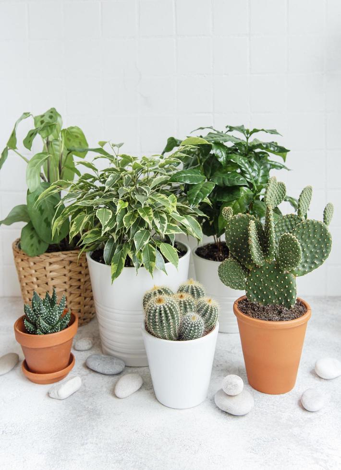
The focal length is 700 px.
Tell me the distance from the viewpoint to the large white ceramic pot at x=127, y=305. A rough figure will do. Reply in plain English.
The distance between the lens and the large white ceramic pot at x=127, y=305 is 1.02 metres.
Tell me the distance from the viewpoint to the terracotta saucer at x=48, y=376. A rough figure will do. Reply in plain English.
The distance between the lens and the terracotta saucer at x=48, y=376 is 1.00 metres.
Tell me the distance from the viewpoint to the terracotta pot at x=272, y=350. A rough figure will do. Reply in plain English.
The distance between the lens and the terracotta pot at x=272, y=350 is 0.95 metres.
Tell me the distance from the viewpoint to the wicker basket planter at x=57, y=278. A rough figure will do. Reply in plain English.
The distance between the lens and the wicker basket planter at x=57, y=278 is 1.14 metres.
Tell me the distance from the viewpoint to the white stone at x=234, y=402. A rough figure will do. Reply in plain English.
The distance between the lens and the white stone at x=234, y=402 is 0.93 metres.
